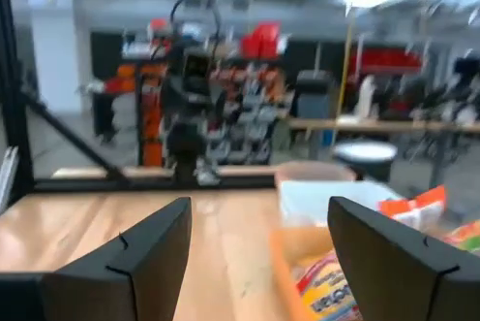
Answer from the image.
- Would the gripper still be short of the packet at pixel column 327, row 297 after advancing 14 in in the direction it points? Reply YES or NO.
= NO
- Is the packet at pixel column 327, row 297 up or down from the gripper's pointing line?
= down
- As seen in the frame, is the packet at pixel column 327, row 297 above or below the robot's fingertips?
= below
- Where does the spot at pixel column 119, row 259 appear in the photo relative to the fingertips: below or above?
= below
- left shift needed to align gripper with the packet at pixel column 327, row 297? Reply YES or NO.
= NO
